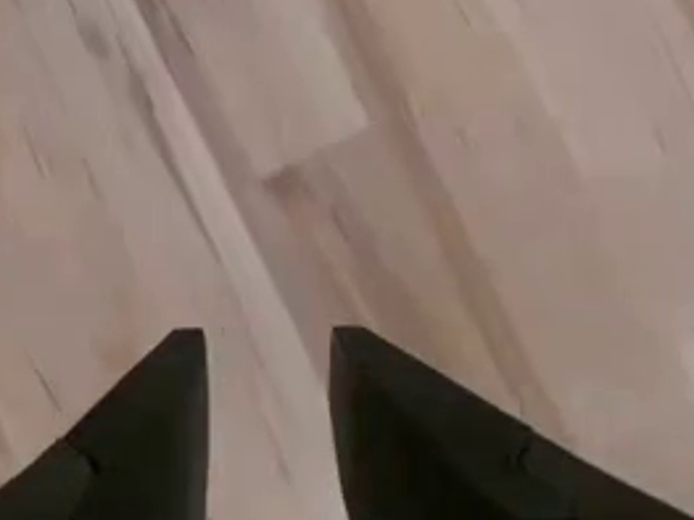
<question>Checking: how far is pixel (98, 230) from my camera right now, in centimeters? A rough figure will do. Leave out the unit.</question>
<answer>24</answer>
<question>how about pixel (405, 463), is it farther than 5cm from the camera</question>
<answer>Yes.</answer>
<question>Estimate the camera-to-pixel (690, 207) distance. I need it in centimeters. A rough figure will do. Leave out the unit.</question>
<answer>25</answer>
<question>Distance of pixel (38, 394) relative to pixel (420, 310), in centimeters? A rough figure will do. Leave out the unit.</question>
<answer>11</answer>
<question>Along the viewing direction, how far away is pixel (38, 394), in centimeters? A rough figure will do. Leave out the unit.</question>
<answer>24</answer>
